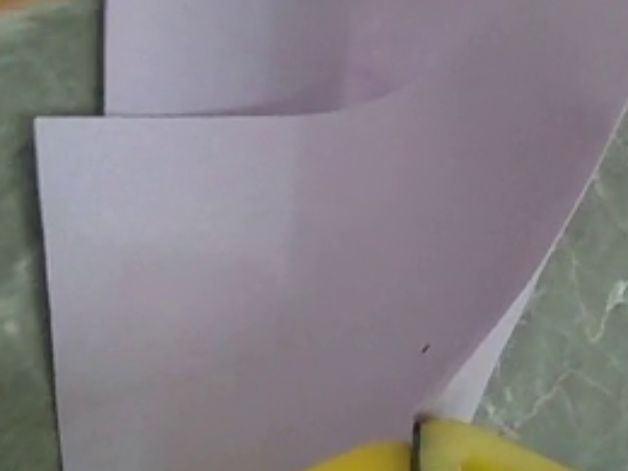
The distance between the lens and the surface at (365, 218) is 12.6 cm.
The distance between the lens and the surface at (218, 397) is 10.8 cm.
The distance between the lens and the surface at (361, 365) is 11.9 cm.
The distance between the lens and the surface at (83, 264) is 10.3 cm.
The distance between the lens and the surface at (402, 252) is 12.8 cm.
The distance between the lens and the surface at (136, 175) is 10.9 cm.
